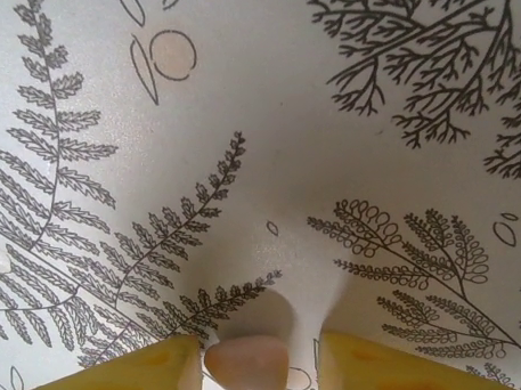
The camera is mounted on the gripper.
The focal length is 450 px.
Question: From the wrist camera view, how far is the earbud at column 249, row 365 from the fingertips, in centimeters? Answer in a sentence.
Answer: The earbud at column 249, row 365 is located 0.5 cm from the end effector's fingertips.

